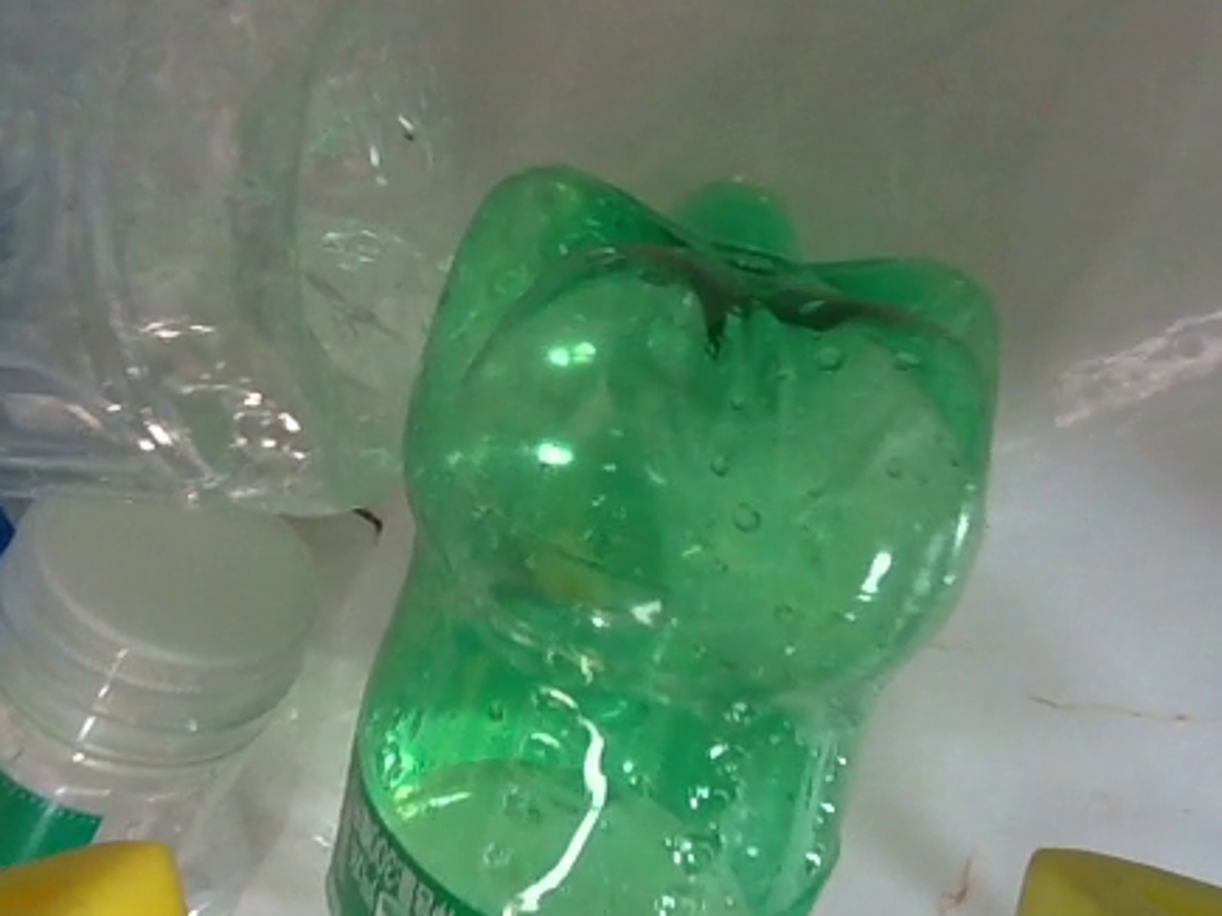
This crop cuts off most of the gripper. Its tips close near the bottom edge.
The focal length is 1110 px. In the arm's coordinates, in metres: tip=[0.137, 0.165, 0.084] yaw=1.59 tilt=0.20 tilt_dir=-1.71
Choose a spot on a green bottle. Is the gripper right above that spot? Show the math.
Green bottle: at (664, 675)
Where the gripper would land: (636, 778)
Error right in the image ≈ 0.002 m
Error up in the image ≈ 0.012 m
Image right, in the arm's axes = (cos(yaw), sin(yaw)) = (cos(1.59), sin(1.59)) = (-0.019, 1.000)
Image up, in the arm's axes = (-sin(yaw), cos(yaw)) = (-1.000, -0.019)
Move = error right · image right + error up · image up = 0.002 · (-0.019, 1.000) + 0.012 · (-1.000, -0.019) = (-0.012, 0.002) m
Target = tip + move = (0.137, 0.165) + (-0.012, 0.002) = (0.125, 0.167) m
Length of the move = √((-0.012)² + 0.002²) = 0.012 m
Lined up (within 0.02 m)? 0.012 < 0.02, so yes
